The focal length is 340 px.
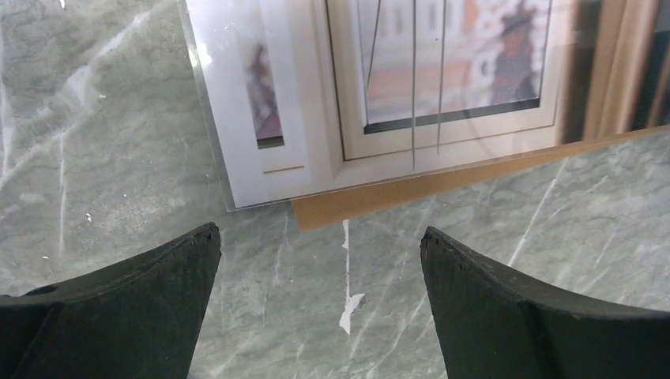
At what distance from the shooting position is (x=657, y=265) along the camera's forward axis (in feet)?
0.878

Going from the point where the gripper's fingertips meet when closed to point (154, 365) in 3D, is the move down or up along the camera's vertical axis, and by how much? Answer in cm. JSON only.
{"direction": "down", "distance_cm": 3.1}

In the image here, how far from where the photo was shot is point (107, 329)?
0.075 m

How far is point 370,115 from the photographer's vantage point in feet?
0.543

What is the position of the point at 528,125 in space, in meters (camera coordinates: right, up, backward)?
(0.109, 0.037, -0.189)

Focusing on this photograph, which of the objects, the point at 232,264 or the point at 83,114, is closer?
the point at 83,114

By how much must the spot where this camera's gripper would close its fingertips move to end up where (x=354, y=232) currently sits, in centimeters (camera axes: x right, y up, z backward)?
(1.8, -0.6, -4.5)

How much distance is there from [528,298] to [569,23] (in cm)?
16.7

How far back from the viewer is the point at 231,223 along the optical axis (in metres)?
0.176

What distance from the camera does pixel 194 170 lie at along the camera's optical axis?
16.1 centimetres

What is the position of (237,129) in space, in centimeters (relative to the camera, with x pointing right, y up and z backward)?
(-4.4, 2.8, -15.6)

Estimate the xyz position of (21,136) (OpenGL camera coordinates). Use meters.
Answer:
(-0.130, 0.023, -0.141)

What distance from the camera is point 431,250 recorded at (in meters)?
0.133

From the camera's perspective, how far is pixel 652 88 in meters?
0.200

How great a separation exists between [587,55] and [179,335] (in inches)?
9.18

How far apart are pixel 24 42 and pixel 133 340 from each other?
0.411 ft

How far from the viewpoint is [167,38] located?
0.139 meters

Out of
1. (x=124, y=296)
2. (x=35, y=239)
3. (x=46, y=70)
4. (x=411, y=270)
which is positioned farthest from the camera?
(x=411, y=270)

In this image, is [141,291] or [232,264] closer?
[141,291]

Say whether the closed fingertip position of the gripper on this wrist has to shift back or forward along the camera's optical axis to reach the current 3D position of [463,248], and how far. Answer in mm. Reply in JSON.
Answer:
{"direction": "back", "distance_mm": 34}

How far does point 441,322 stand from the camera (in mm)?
122

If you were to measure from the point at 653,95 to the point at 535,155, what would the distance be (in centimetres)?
8.3

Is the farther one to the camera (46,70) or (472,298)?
(46,70)

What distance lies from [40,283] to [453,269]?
0.191 meters

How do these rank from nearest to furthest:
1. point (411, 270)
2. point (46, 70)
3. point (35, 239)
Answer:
point (46, 70) < point (35, 239) < point (411, 270)

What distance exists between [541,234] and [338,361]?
16.0cm

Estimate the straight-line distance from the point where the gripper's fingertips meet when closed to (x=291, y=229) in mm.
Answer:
39
